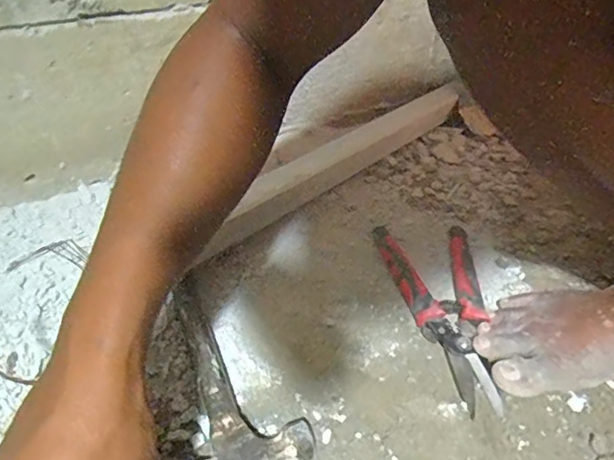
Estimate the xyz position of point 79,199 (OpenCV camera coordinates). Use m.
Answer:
(-0.268, -0.036, 0.595)

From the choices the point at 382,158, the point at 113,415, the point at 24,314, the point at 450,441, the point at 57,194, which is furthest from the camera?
the point at 382,158

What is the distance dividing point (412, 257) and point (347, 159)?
14.8cm

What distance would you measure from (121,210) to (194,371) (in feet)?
0.611

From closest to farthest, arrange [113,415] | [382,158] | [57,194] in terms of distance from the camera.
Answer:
[113,415] < [57,194] < [382,158]

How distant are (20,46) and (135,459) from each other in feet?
1.463

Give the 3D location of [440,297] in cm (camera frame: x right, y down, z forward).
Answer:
(12.6, 6.4, 50.1)

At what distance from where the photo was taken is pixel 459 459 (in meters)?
0.365

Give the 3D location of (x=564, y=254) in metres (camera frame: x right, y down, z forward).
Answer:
(0.273, 0.026, 0.568)

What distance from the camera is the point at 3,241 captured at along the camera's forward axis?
1.781ft

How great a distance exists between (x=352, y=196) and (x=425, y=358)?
9.92 inches

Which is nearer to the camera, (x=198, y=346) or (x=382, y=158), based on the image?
(x=198, y=346)

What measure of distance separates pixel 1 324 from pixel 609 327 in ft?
1.662

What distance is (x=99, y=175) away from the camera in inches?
24.28

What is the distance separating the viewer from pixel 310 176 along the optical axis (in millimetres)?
583

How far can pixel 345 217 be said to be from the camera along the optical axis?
0.601m

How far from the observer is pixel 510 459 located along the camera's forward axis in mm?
370

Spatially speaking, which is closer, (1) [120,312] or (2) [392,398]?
(1) [120,312]

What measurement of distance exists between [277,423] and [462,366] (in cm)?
16.0

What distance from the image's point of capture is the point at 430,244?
1.870 ft

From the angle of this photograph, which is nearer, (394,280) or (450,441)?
(450,441)

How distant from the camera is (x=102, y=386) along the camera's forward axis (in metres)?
0.232

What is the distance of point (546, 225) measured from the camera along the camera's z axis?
2.006 ft
